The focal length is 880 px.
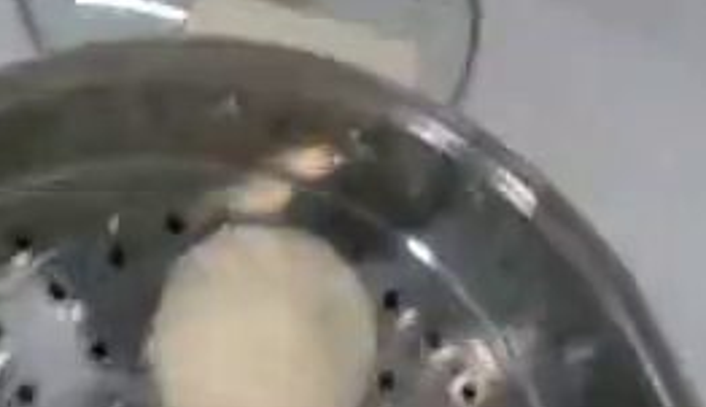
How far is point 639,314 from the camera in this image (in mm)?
271

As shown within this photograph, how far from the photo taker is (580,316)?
0.281m

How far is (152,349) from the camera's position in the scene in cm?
27.1

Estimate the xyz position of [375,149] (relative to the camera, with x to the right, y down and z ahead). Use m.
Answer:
(0.006, -0.017, 0.289)

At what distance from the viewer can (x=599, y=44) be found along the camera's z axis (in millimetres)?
601

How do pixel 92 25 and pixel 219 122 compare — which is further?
pixel 92 25

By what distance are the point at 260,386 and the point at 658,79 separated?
0.440m

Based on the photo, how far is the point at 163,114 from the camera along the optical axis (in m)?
0.281

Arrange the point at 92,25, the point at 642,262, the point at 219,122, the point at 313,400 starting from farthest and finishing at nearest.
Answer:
the point at 642,262 → the point at 92,25 → the point at 219,122 → the point at 313,400

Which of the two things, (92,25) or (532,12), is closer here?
(92,25)

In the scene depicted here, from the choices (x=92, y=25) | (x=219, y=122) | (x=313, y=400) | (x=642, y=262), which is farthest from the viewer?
(x=642, y=262)

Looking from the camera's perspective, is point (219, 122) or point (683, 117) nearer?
point (219, 122)

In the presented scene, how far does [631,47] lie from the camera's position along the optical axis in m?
0.611

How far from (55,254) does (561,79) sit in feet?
1.257

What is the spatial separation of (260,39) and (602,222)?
1.066 ft

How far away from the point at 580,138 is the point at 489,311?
0.898 feet

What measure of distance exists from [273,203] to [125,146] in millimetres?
57

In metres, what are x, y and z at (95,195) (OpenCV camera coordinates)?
(-0.089, -0.003, 0.299)

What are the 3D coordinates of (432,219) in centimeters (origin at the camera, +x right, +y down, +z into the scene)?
(2.6, 0.6, 30.9)

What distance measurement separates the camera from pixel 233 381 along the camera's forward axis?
255 mm

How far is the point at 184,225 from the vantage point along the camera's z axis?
0.308 m

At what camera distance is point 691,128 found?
0.606m

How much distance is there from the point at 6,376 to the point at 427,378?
14.8 centimetres
